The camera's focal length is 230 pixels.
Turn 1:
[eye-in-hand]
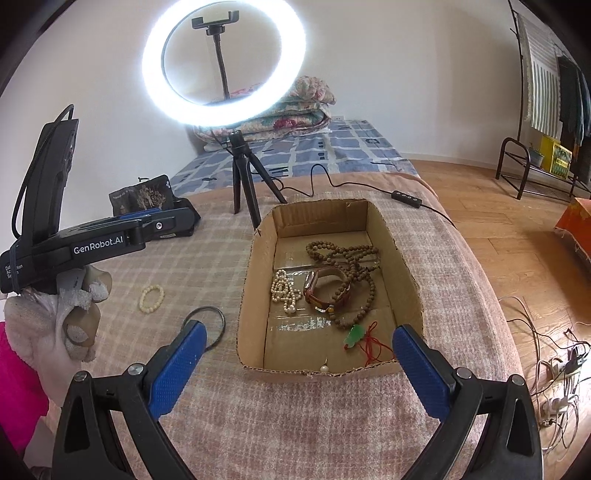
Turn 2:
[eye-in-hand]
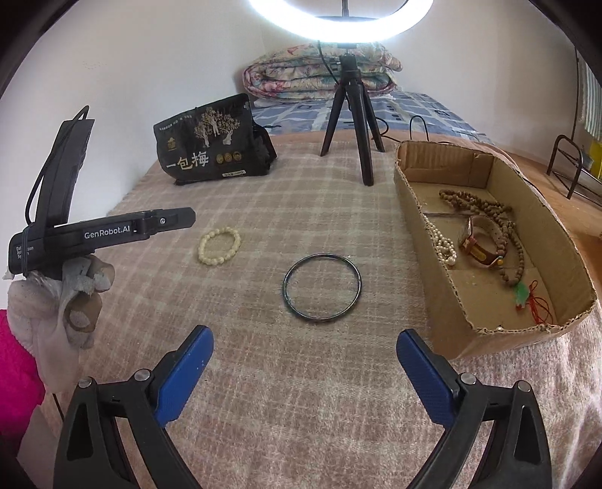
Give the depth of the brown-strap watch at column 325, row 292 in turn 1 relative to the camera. About 29.4 centimeters
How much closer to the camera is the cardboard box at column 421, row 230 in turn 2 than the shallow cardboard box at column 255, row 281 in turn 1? 11.0 centimeters
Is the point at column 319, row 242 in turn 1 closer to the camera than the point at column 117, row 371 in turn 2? No
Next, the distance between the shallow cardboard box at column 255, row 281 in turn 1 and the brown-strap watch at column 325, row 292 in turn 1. About 9.2 centimeters
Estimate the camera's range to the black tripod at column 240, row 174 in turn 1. About 38.1 centimeters
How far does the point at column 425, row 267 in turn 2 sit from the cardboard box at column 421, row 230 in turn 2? About 3.1 centimeters
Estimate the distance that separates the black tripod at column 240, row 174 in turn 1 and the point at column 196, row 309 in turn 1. About 24.3 centimeters
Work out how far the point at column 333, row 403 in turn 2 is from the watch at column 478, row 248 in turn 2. About 18.6 centimeters
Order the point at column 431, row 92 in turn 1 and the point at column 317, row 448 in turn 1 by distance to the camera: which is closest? The point at column 317, row 448 in turn 1
